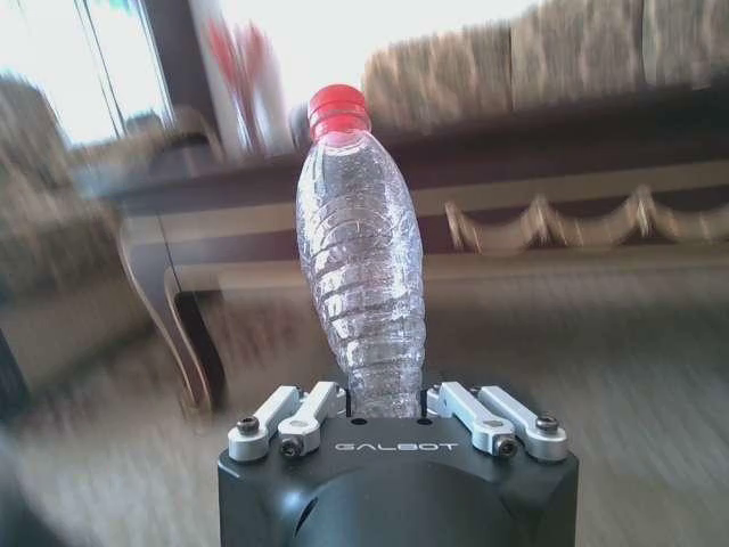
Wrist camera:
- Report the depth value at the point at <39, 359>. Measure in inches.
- The camera sees the point at <39, 359> at a depth of 41.7 inches.
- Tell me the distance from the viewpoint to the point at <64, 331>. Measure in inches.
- The camera is separated from the point at <64, 331> by 43.5 inches.
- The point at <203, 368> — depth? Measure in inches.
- The estimated depth of the point at <203, 368> from the camera is 34.9 inches.
